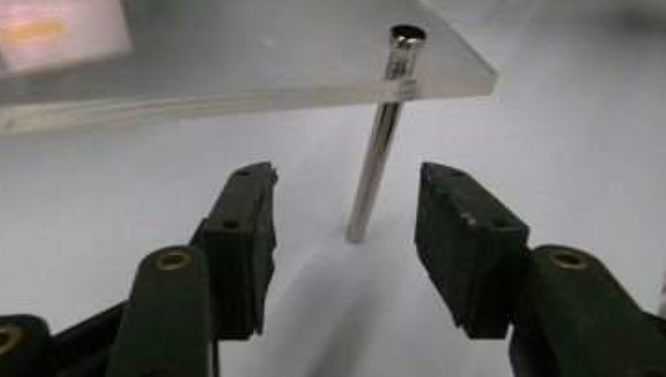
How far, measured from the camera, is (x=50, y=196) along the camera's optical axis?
0.129 metres

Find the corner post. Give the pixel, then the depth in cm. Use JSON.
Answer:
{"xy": [382, 141], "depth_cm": 9.5}

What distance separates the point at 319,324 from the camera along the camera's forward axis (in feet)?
0.386

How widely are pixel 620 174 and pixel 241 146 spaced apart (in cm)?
15.6

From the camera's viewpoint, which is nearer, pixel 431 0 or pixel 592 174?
pixel 592 174

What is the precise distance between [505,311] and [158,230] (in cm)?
10.5

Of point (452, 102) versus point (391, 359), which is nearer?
point (391, 359)

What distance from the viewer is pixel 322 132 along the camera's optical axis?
6.34 inches

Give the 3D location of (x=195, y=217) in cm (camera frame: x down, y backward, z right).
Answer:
(1.0, -13.2, -4.6)

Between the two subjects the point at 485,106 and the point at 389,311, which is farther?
the point at 485,106

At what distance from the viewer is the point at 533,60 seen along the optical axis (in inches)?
8.25

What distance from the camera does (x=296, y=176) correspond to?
0.147 metres

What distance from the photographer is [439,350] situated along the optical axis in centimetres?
11.9

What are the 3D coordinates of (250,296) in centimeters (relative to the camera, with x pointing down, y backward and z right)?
(1.8, -6.5, -1.4)

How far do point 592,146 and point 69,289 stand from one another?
0.206 meters

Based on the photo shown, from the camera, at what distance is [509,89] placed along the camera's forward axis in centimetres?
19.3

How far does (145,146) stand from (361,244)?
0.086 m

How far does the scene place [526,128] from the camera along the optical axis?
0.587ft

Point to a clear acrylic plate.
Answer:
(206, 65)
